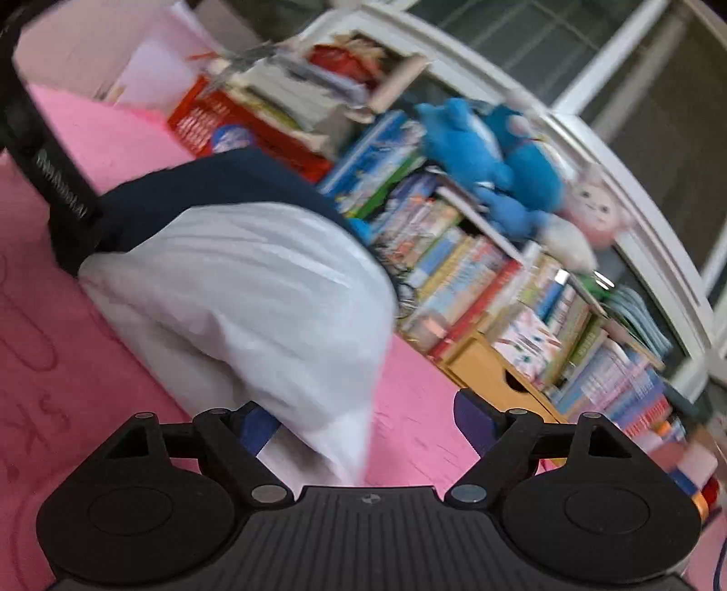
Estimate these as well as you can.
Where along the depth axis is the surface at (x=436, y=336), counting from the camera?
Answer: Roughly 56.7 cm from the viewpoint.
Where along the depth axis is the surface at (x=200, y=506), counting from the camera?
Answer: Roughly 4.8 cm from the viewpoint.
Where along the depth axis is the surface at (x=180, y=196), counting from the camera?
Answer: Roughly 20.3 cm from the viewpoint.
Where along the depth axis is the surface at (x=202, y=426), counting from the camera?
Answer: Roughly 8.0 cm from the viewpoint.
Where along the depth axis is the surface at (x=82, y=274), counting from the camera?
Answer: Roughly 12.3 cm from the viewpoint.
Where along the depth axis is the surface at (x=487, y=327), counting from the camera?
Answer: Roughly 57.3 cm from the viewpoint.
